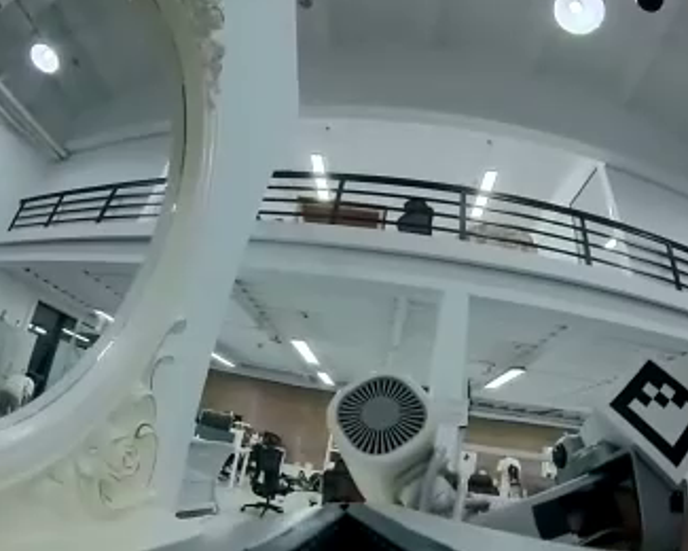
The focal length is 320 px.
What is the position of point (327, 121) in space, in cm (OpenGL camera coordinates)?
(-23.3, 221.1, -455.1)

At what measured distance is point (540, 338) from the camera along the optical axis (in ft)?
10.389

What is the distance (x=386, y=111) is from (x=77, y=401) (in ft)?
14.686

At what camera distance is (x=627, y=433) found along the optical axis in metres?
0.123

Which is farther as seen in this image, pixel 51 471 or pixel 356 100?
pixel 356 100

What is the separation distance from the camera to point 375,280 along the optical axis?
2756 millimetres

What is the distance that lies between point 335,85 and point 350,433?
467.9cm

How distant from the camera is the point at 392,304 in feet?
10.433

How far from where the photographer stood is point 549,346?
3.289m

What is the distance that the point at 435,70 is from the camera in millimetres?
3821

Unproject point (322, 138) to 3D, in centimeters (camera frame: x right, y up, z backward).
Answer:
(-29.8, 199.5, -464.8)

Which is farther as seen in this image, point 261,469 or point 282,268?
point 261,469

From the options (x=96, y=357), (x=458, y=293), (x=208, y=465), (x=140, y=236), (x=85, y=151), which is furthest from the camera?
(x=85, y=151)

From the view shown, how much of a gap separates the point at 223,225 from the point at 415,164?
4.294m

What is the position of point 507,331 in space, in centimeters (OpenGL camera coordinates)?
(176.6, -55.2, -321.4)

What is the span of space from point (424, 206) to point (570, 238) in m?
1.609

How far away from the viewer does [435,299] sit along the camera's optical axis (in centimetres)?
281.2

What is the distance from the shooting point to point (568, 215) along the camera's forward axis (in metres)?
3.222

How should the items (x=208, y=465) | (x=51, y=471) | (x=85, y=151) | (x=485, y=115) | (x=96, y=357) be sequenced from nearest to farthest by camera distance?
(x=51, y=471), (x=96, y=357), (x=208, y=465), (x=485, y=115), (x=85, y=151)

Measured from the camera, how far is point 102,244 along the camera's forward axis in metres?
3.409

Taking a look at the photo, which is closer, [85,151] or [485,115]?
[485,115]

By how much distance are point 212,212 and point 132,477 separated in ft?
1.497

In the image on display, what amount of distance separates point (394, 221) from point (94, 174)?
4644 mm
